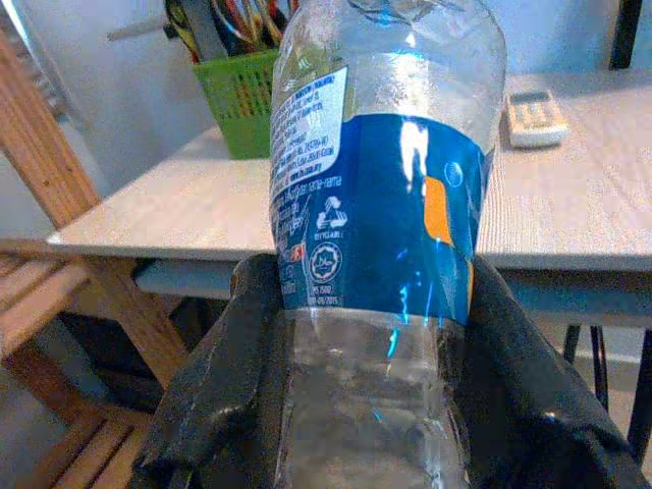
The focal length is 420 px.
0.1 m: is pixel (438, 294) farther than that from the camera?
No
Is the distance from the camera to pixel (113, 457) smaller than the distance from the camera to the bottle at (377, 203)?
No
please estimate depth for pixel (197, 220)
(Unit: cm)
Somewhere near 38.5 cm.
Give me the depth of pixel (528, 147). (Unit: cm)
It's about 36.3 cm away.
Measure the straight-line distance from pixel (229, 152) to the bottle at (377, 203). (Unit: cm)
It's about 46.8 cm.
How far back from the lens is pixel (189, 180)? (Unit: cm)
Roughly 46.0 cm from the viewpoint.
